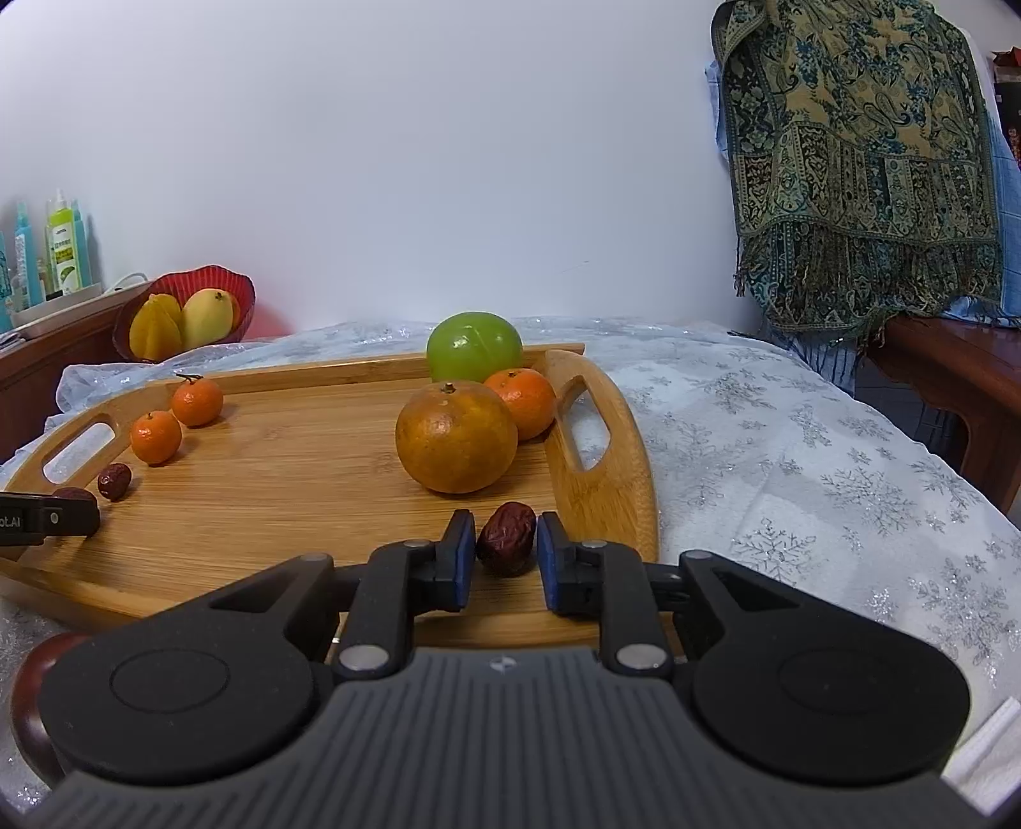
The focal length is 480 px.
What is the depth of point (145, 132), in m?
0.548
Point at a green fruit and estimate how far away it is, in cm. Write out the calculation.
Position in the image: (473, 347)
Opposite edges: (426, 346), (522, 346)
Apparent span = 522 - 426 = 96 px
True span: about 5.7 cm
Depth = focal length * true span / apparent span = 480 * 5.7 / 96 = 28.5 cm
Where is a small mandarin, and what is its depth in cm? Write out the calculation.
Position in the image: (524, 400)
Opposite edges: (507, 369), (546, 429)
Apparent span = sqrt((546 - 507)^2 + (429 - 369)^2) = 72 px
True span: about 3.7 cm
Depth = focal length * true span / apparent span = 480 * 3.7 / 72 = 24.7 cm
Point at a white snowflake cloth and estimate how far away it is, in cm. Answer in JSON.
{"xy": [797, 460], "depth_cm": 23.4}
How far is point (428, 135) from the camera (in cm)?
58.7
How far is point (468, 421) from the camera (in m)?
0.192
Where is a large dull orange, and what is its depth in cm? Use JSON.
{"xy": [455, 436], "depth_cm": 19.0}
